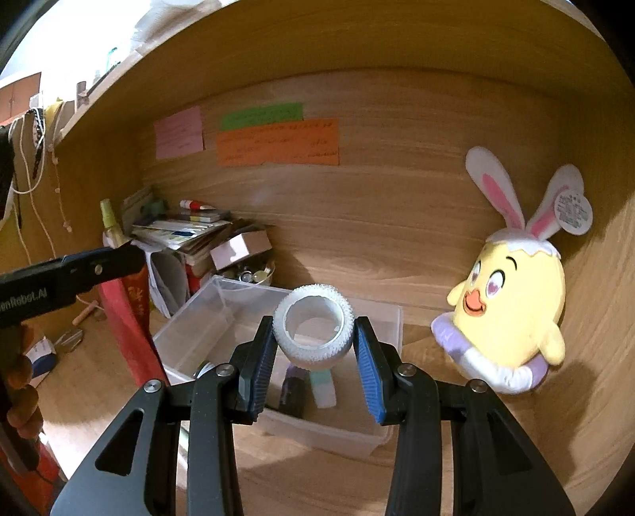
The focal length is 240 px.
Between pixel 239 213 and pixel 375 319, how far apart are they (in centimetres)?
28.8

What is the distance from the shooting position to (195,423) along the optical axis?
0.162 ft

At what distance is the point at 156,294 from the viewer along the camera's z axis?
0.347m

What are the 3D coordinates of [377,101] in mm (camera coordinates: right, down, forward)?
(81, -204, 252)

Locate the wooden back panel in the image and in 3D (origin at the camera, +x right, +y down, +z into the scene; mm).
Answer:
[377,222], at (92, -58, 336)

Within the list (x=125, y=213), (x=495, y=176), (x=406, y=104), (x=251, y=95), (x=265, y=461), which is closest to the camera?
(x=265, y=461)

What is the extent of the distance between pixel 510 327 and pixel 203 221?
1.471 ft

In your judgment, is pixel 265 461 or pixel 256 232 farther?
pixel 256 232

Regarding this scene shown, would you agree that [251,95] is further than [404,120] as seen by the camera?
Yes

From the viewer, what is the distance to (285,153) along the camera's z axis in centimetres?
33.2

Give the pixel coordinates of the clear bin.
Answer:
(222, 314)

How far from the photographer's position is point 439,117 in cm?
23.3

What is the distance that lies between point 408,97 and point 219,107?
29.1cm

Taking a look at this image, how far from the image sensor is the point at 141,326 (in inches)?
5.18

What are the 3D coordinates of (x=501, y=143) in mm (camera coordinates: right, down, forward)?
(238, -152, 212)

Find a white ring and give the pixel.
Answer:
(314,330)

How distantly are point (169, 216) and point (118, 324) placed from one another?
1.120ft

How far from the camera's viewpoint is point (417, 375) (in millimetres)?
72

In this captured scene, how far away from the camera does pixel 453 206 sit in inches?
11.14

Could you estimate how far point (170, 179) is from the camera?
43.2 centimetres
